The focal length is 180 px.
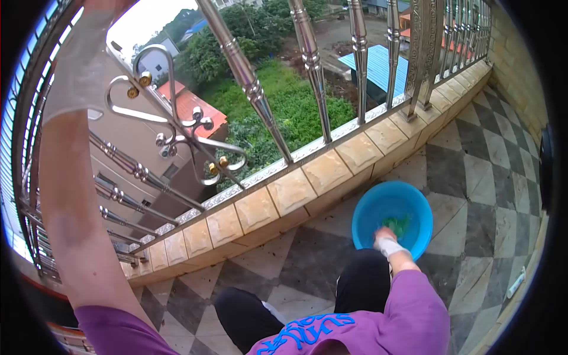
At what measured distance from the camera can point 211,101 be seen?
9.854m

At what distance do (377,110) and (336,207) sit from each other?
0.440 m

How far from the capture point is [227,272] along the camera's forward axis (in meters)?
0.748

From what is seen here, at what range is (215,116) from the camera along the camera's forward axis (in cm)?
721.8

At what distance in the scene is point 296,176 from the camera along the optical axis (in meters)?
0.675

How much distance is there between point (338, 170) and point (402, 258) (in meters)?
0.384

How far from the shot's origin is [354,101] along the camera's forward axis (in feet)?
30.340

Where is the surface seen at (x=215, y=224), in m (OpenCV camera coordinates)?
(-0.247, 0.221, 0.686)

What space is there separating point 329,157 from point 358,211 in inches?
9.17

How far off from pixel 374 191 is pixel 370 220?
111 millimetres

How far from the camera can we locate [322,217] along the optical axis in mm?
754

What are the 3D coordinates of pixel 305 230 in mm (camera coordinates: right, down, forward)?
(128, 266, 754)

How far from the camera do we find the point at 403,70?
0.475 m

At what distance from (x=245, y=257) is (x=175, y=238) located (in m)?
0.348

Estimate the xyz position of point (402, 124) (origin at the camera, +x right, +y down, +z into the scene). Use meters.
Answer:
(0.533, -0.191, 0.619)

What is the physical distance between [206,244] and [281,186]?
0.388m

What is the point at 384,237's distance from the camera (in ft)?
1.689

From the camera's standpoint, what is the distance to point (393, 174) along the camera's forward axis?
735 millimetres
